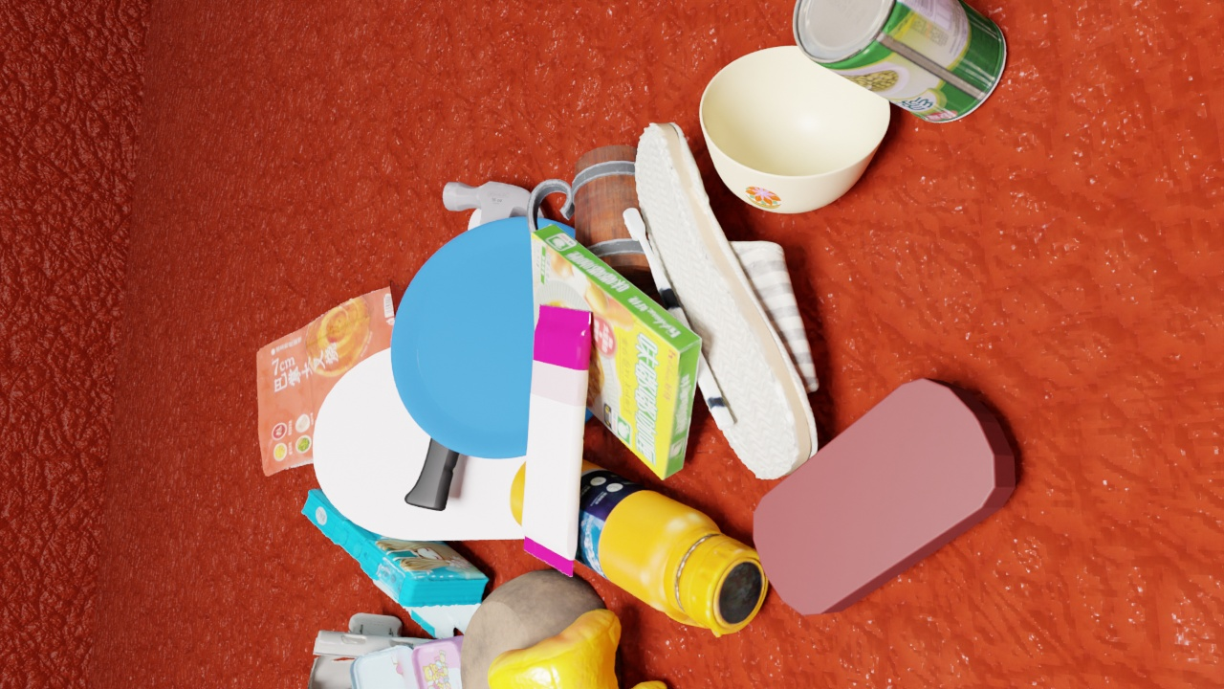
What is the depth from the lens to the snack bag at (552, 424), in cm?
66.5
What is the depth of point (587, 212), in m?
0.683
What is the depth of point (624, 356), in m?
0.649
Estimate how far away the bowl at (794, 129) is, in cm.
58.5
